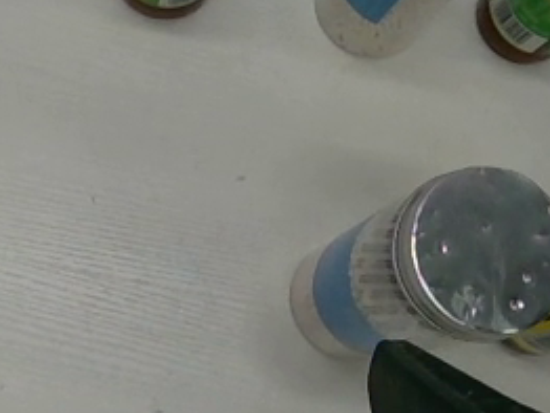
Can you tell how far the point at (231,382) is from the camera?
around 38.9 centimetres
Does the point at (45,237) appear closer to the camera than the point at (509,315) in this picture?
no
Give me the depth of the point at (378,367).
around 14.9 centimetres
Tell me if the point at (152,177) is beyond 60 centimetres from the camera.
no
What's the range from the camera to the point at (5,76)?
around 39.7 centimetres
